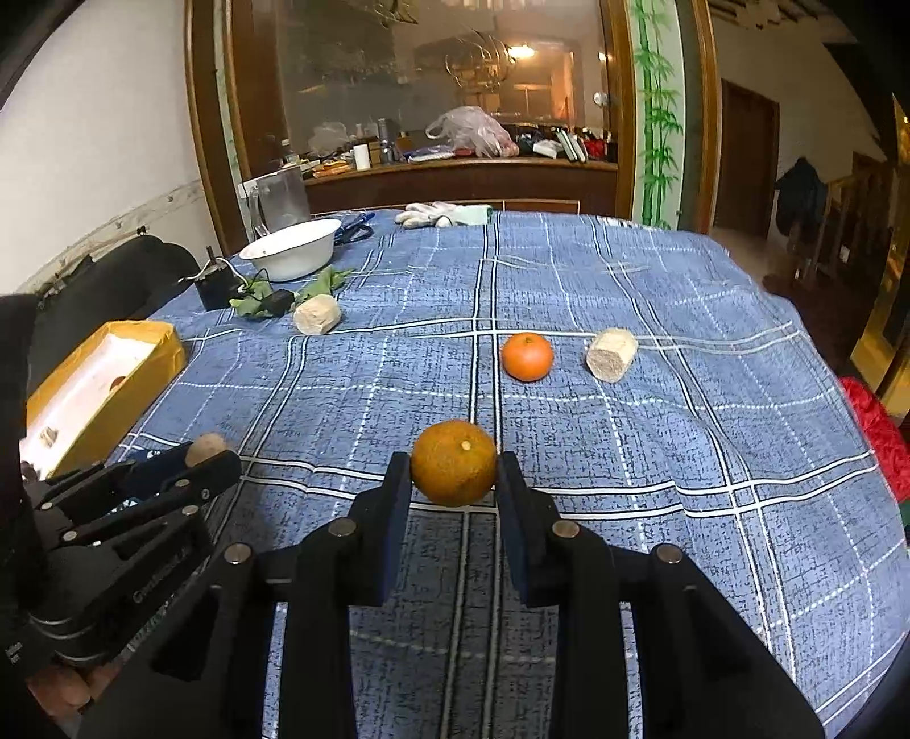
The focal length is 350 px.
<question>If the arm slides the pale cut chunk at (611,354) to the right in the image, does that move it toward or away from the dull orange fruit at (454,462)?</question>
<answer>away from</answer>
<question>Suppose a calibration error shifted a marker from the pale cut chunk at (611,354) to the dull orange fruit at (454,462). In which direction is the shift, right or left?</question>
<answer>left</answer>
<question>Suppose a radar at the camera lens pinged once. Would the echo off the dull orange fruit at (454,462) arrive after the echo off the pale cut chunk at (611,354)?</question>
<answer>no</answer>
